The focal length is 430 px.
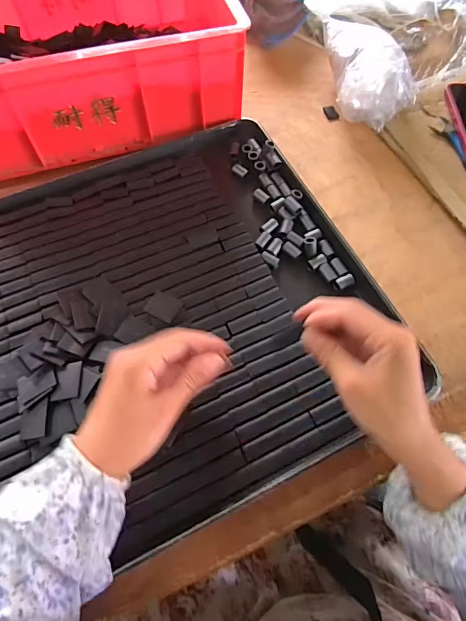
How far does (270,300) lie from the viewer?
1.444 feet

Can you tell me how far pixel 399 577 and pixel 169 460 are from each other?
0.331m

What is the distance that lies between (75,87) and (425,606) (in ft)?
2.219

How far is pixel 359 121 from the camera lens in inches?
21.81

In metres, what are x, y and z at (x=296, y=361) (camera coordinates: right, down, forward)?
(0.059, 0.042, 0.406)

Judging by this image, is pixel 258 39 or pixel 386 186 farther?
pixel 258 39

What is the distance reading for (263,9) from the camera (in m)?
0.598

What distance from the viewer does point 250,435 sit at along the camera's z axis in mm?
391

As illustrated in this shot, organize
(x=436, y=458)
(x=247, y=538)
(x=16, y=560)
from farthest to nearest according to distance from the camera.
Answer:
1. (x=247, y=538)
2. (x=436, y=458)
3. (x=16, y=560)

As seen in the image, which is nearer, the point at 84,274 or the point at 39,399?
the point at 39,399

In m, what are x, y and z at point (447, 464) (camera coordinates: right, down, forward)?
(0.155, 0.106, 0.329)

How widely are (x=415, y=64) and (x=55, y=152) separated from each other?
582 millimetres

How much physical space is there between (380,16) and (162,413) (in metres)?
0.731

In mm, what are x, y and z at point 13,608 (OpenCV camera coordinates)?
(-131, 172, 286)

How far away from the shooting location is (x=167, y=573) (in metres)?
0.381

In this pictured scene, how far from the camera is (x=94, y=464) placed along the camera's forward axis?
0.302 meters

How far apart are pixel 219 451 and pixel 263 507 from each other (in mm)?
63

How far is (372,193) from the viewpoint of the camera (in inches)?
20.02

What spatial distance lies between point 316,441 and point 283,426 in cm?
3.0

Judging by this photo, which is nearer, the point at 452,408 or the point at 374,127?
the point at 452,408

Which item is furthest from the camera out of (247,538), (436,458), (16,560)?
(247,538)

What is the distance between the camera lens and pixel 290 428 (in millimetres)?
393

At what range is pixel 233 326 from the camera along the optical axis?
426mm
